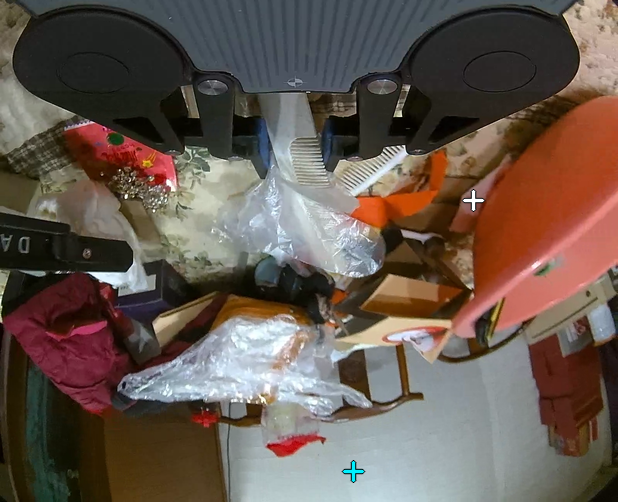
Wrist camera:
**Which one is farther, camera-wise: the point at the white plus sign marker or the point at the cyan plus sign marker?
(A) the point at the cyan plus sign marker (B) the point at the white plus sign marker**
(A)

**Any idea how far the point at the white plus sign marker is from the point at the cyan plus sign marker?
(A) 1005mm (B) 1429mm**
(B)

